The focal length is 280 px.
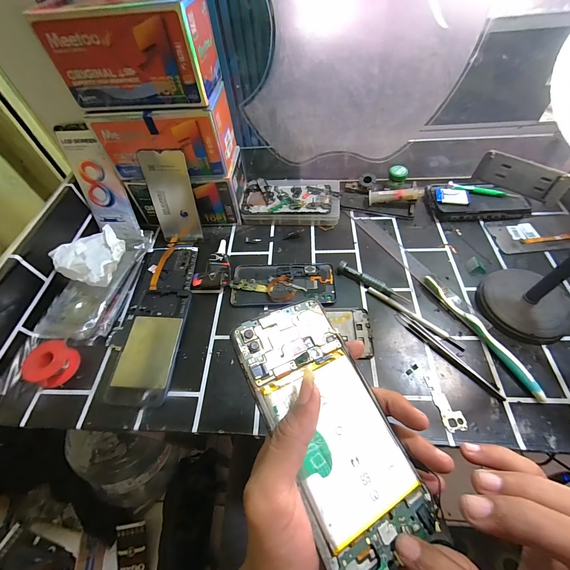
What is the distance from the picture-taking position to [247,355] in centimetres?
18.3

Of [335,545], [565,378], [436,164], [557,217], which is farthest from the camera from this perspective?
[436,164]

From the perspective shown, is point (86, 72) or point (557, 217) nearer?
point (86, 72)

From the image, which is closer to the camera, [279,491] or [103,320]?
[279,491]

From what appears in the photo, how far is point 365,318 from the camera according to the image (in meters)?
0.39

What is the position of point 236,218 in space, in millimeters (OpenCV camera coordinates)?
(-84, -116, 499)

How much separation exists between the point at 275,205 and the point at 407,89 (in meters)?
0.26

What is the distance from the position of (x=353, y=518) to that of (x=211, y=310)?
1.019ft

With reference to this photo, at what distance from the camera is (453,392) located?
33.0cm

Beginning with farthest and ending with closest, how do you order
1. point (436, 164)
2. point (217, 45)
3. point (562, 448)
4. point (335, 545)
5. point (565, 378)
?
point (436, 164)
point (217, 45)
point (565, 378)
point (562, 448)
point (335, 545)

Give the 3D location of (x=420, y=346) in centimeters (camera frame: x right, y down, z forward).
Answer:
(17.3, 7.8, 36.4)

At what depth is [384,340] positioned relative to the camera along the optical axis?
14.65 inches

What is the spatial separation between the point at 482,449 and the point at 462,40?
1.568 feet

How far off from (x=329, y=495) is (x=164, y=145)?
44.2 centimetres

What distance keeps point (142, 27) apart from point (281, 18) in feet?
0.59

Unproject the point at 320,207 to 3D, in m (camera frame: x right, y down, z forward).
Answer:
(0.060, -0.132, 0.482)

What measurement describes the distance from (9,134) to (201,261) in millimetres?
671

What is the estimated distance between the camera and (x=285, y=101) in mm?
439

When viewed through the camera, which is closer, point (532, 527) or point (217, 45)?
point (532, 527)

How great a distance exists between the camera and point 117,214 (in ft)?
1.61

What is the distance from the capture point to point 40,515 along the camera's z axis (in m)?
0.82

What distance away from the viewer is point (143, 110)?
1.223 feet

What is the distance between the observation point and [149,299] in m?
0.42
